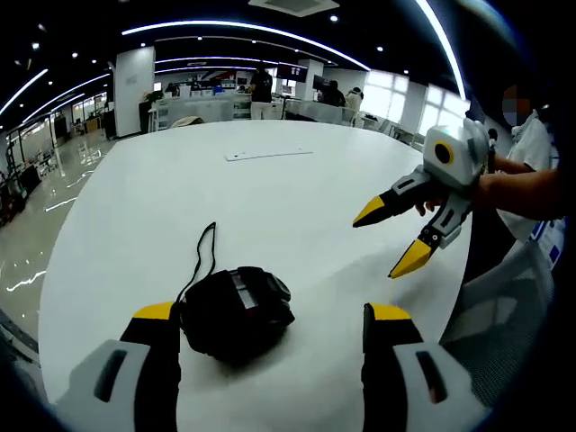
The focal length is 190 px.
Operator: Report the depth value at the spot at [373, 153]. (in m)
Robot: 0.806 meters
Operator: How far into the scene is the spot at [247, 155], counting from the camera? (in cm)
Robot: 52.4 centimeters
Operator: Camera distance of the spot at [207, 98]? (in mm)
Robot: 1029 millimeters
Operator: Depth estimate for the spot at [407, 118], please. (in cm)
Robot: 418.1 centimeters
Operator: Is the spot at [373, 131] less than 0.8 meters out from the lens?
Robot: no
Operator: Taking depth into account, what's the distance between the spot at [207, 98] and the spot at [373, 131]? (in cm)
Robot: 158.7 centimeters
